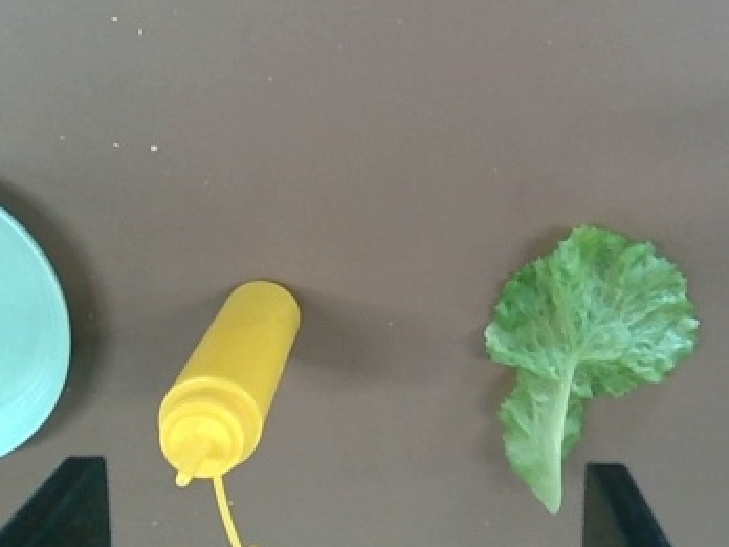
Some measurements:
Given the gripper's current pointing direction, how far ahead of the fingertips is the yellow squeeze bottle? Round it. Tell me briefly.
Roughly 19 cm.
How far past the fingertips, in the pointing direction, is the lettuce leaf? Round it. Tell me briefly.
31 cm.
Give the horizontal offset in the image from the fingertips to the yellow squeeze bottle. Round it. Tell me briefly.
7 cm to the left, approximately.
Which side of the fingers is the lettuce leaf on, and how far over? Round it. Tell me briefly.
Close to 12 cm to the right.
